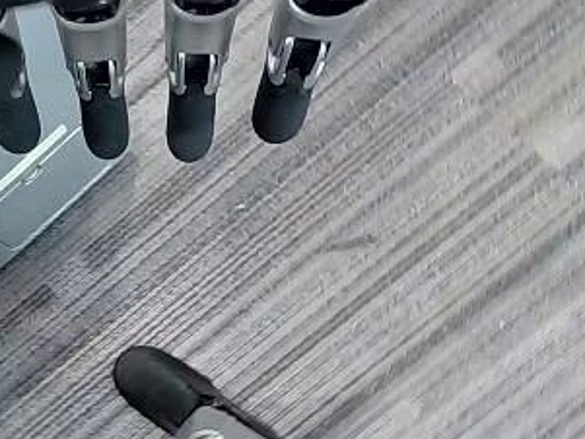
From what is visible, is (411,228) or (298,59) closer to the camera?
(298,59)

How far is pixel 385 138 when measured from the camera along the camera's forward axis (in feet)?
2.108

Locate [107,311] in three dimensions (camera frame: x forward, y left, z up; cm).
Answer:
(58.2, 17.9, -9.0)

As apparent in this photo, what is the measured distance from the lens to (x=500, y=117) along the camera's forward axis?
0.651 m

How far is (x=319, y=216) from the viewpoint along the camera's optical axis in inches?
24.30

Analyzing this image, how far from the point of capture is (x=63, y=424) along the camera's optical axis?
1.792 ft

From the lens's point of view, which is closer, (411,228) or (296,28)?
(296,28)

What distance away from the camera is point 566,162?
2.101ft

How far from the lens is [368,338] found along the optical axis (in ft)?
1.921

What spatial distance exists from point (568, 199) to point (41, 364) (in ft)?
1.664

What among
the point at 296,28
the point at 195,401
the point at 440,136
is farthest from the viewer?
the point at 440,136

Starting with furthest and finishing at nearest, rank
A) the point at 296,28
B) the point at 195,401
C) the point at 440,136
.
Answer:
the point at 440,136, the point at 195,401, the point at 296,28

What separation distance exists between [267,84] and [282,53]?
1.4cm

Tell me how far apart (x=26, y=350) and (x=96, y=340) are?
0.075 metres

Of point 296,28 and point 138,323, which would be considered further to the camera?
point 138,323

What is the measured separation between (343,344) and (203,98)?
455 millimetres

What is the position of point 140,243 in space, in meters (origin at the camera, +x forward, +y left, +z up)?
(0.604, 0.149, -0.023)

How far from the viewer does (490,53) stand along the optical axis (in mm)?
671

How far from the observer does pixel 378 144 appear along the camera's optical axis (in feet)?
2.103

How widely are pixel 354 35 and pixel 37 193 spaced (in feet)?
1.155

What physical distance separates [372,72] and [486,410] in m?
0.333

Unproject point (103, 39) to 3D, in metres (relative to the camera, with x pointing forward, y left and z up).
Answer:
(0.159, 0.048, 0.047)

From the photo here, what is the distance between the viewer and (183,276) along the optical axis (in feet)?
1.953
